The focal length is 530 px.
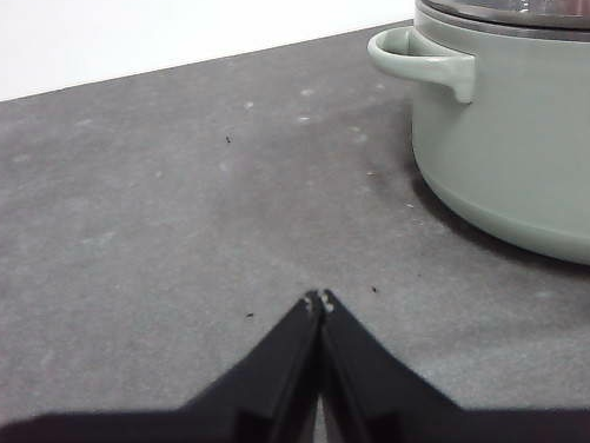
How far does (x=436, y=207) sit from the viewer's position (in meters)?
0.364

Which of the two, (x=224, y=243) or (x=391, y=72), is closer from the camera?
(x=391, y=72)

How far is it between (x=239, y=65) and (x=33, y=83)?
0.270 m

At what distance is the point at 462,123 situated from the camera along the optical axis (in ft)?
0.922

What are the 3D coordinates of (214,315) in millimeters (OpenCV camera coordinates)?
(-46, 54, 312)

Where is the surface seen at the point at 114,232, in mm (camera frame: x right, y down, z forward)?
(-133, 8, 403)

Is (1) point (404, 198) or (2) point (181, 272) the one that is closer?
(2) point (181, 272)

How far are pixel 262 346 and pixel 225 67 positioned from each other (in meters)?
0.640

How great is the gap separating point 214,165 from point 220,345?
0.695 ft

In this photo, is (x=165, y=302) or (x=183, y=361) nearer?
(x=183, y=361)

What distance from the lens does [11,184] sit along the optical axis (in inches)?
19.65

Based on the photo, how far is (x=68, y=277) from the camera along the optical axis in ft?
1.199

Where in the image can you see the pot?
(545, 152)

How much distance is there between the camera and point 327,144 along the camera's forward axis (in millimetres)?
467

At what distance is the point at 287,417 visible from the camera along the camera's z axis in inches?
3.43

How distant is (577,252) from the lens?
269mm

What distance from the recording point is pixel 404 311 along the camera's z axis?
0.952ft

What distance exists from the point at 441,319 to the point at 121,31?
59.8cm
